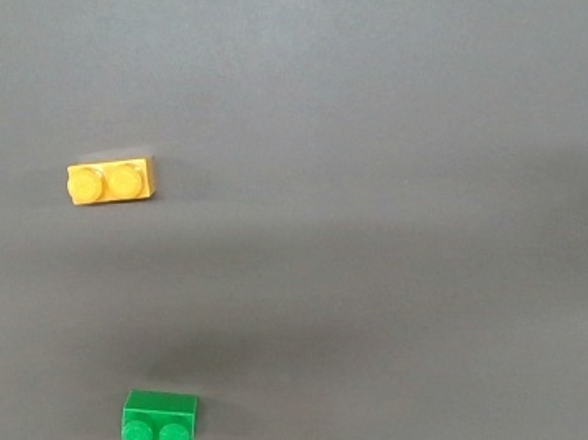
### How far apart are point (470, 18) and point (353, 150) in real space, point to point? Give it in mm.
137 mm.

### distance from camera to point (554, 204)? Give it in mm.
571 mm.

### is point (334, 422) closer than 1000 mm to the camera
Yes.

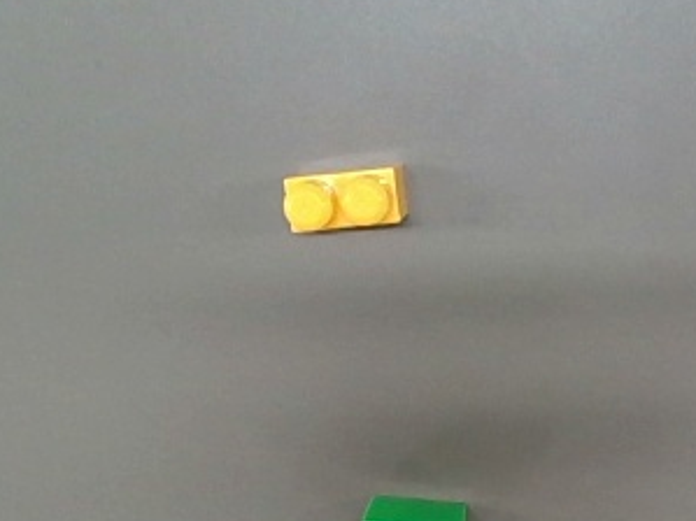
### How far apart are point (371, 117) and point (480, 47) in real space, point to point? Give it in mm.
76 mm.

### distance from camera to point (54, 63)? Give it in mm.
571 mm.

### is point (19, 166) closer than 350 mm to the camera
No.

